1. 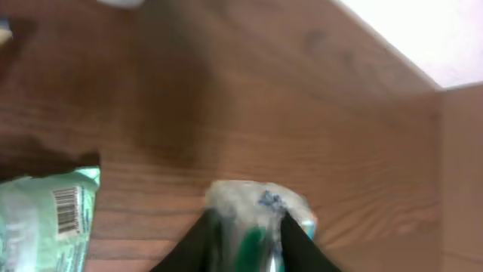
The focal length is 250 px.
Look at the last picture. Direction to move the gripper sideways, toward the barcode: left.
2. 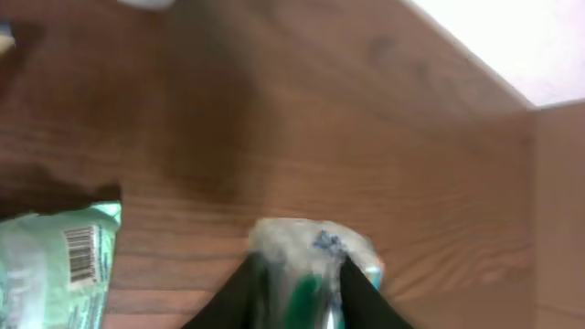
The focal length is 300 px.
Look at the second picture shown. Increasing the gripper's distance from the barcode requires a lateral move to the right.
